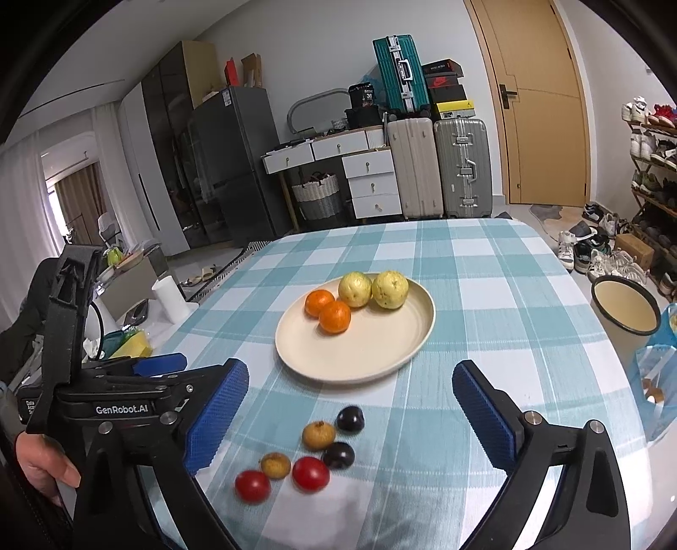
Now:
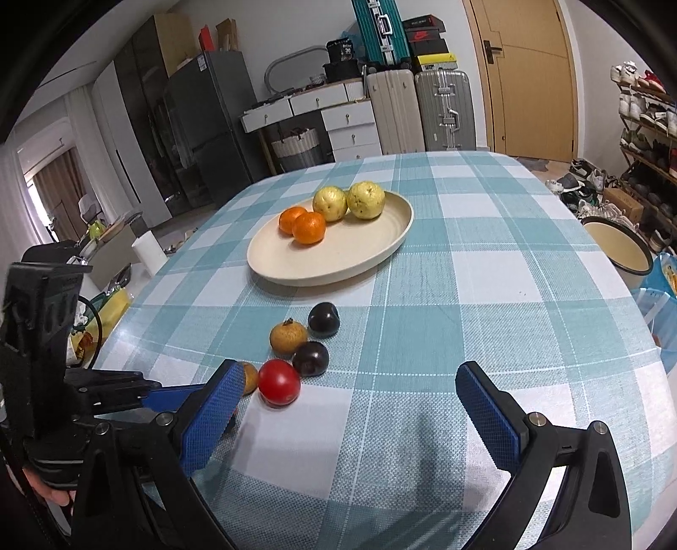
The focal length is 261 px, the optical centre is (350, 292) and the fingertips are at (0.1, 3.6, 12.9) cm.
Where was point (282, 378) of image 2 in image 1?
[314, 473]
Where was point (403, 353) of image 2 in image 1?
[418, 453]
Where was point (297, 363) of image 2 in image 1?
[327, 459]
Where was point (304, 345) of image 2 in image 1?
[333, 445]
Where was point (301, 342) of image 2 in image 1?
[330, 443]
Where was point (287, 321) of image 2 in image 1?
[318, 422]
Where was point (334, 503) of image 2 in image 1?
out of view
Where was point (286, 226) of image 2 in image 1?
[312, 310]
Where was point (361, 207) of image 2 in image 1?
[386, 300]
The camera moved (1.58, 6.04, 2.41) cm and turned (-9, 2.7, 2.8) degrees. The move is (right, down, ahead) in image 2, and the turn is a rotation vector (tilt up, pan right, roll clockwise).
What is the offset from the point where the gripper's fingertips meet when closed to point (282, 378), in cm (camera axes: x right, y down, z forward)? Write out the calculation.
Same point in image 1: (314, 473)
Lens distortion: too large to triangulate
Depth: about 16.4 cm
Right of the camera: about -4.6 cm
Down from the camera: about 5.8 cm
Offset = (right, down, depth) - fingertips = (-4.6, 5.8, 16.4) - (0.1, 3.6, 12.9) = (-4.7, 2.2, 3.5) cm
Is that point where the fingertips would close? no
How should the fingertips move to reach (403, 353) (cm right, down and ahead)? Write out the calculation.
Same point in image 1: (418, 453)
Lens distortion: too large to triangulate
Depth: about 18.5 cm
Right of the camera: about 3.8 cm
Down from the camera: about 4.5 cm
Offset = (right, down, depth) - fingertips = (3.8, 4.5, 18.5) - (0.1, 3.6, 12.9) = (3.7, 0.9, 5.6) cm
Is that point where the fingertips would close? no
